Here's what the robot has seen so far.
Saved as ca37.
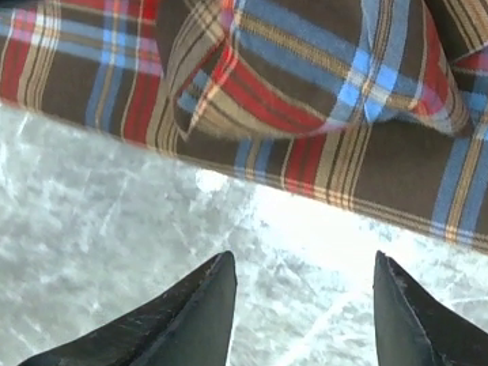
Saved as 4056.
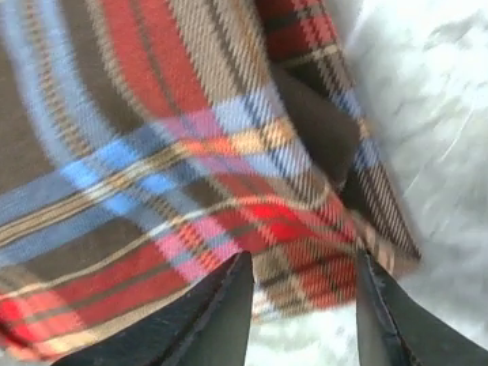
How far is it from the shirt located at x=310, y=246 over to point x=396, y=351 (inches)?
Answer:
approximately 2.8 inches
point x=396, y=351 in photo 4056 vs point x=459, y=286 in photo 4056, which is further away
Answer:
point x=459, y=286 in photo 4056
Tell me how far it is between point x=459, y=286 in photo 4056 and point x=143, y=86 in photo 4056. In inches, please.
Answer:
approximately 4.0 inches
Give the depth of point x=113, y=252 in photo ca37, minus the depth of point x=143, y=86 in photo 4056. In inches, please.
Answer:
9.6 inches
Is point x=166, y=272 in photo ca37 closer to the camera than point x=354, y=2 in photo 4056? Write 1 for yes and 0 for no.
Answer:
0
